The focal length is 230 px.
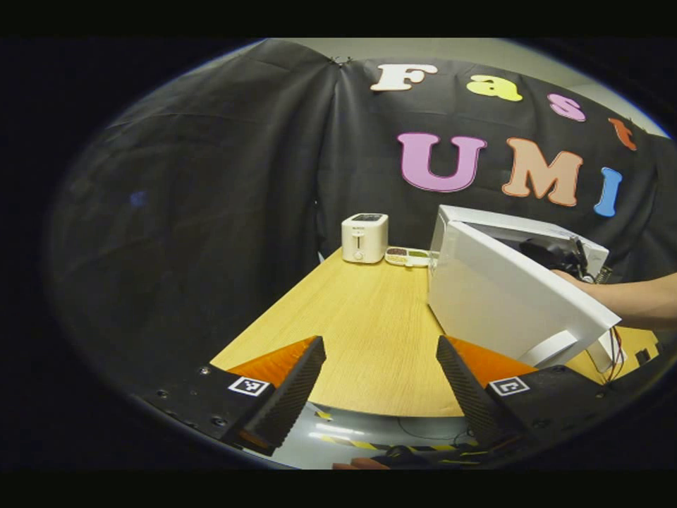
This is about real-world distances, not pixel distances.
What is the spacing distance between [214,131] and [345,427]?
2.401 ft

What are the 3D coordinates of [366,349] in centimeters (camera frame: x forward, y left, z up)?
(35.6, -4.2, -18.7)

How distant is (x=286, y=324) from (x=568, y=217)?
3.349ft

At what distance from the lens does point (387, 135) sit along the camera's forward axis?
686mm

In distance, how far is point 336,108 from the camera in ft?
2.221

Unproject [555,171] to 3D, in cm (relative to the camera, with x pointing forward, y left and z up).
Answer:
(46.9, -75.0, 35.7)

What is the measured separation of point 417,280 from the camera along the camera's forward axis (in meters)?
0.610

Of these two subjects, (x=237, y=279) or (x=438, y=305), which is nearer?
(x=438, y=305)

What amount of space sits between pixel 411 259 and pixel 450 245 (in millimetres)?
382

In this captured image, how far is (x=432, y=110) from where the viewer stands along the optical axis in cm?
58.0

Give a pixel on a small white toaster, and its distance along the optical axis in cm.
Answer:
(364, 238), 65.6 cm

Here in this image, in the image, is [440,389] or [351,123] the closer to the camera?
[440,389]

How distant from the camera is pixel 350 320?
43.7 cm

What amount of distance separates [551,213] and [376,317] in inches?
30.65

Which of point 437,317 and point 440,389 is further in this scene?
point 437,317

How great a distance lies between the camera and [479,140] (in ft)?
1.837

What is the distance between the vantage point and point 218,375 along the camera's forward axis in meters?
0.077

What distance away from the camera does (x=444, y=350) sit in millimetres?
119

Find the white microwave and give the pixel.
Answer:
[515, 229]
